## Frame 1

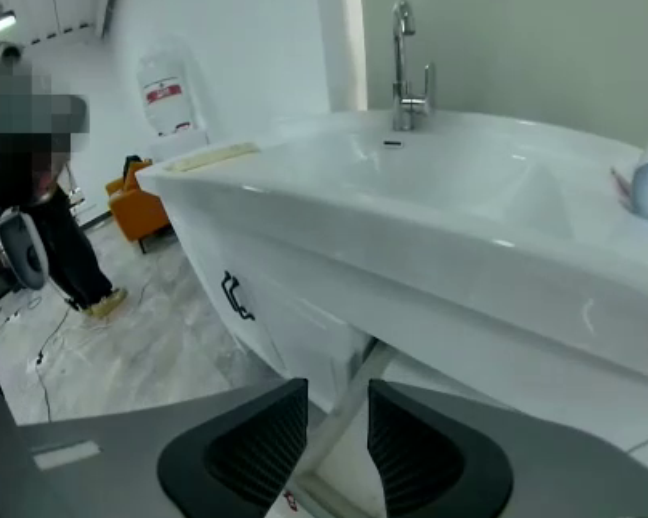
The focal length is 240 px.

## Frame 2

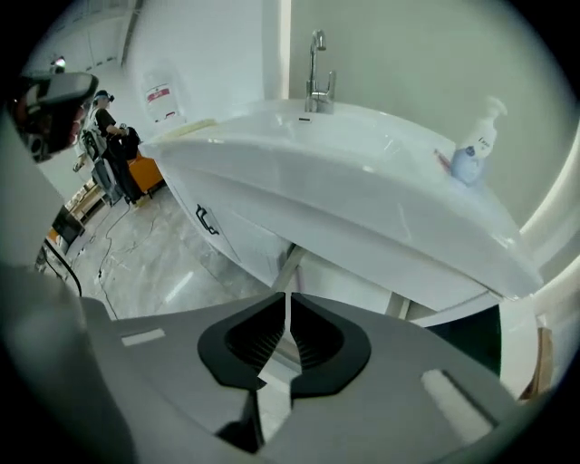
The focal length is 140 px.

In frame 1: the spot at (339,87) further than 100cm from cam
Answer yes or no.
no

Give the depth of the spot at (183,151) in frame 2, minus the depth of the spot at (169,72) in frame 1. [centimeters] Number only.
-84.0

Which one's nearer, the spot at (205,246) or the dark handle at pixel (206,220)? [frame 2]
dark handle at pixel (206,220)

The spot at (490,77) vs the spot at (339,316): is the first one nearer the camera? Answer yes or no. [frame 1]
no

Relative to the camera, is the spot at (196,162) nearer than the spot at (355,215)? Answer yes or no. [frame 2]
no

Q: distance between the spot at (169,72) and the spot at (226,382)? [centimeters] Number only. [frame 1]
156.6

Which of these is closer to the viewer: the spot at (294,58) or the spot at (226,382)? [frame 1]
spot at (294,58)

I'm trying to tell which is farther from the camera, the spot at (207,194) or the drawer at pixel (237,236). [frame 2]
drawer at pixel (237,236)

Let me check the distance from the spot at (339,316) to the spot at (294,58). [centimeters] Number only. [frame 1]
77.9

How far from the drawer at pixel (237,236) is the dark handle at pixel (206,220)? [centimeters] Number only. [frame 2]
16.6

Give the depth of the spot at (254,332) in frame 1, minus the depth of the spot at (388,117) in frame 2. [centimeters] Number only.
28.7

